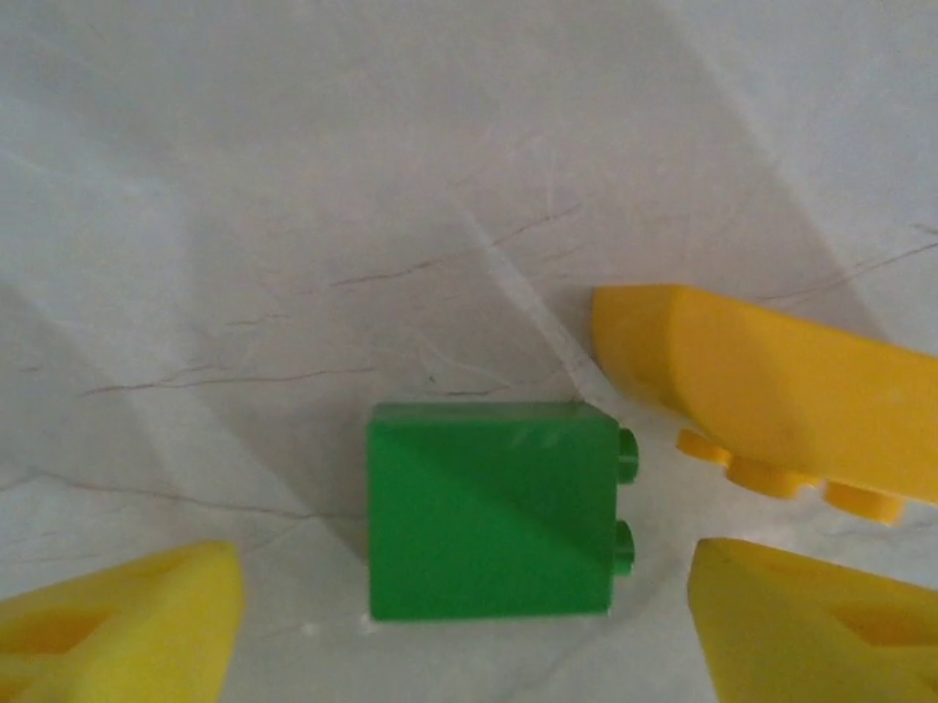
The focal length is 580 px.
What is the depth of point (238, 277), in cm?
9.5
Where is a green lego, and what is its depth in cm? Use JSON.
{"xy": [493, 523], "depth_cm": 8.7}
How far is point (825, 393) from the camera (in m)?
0.072
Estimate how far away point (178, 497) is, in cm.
9.8
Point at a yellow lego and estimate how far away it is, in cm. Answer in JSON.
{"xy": [796, 403], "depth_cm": 7.2}
